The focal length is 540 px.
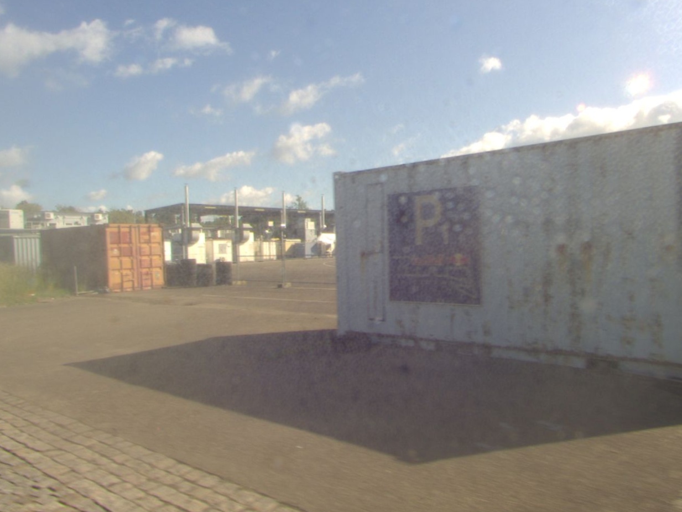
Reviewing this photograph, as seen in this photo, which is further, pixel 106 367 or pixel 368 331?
pixel 368 331

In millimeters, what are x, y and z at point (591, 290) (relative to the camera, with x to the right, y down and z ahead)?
(2846, 374, 6058)

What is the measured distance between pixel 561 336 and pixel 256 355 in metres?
4.10

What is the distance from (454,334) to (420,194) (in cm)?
191

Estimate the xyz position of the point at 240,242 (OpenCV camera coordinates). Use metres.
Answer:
(-12.92, -1.72, 71.04)

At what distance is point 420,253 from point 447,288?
622 millimetres

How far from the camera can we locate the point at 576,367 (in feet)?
20.2

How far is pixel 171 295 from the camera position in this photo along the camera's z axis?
18250mm

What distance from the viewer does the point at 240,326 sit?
1060 cm

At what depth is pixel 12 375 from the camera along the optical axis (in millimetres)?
7126

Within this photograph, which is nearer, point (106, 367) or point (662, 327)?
point (662, 327)

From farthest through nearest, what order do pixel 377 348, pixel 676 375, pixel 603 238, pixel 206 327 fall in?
1. pixel 206 327
2. pixel 377 348
3. pixel 603 238
4. pixel 676 375

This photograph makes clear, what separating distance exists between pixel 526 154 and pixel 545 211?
71 cm

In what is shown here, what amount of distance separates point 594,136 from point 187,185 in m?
62.3

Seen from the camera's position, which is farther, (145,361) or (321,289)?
(321,289)

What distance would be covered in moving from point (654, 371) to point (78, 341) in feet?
29.0

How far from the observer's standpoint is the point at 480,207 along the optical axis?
6926 mm

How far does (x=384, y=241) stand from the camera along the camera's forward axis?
8010 millimetres

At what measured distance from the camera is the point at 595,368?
5.83 meters

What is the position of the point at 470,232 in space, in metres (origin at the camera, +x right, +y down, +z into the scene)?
(1.68, -0.29, 6.98)

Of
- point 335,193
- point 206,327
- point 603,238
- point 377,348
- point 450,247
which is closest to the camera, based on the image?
point 603,238

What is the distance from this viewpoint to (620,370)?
582 cm

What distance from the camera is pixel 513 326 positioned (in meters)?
6.68
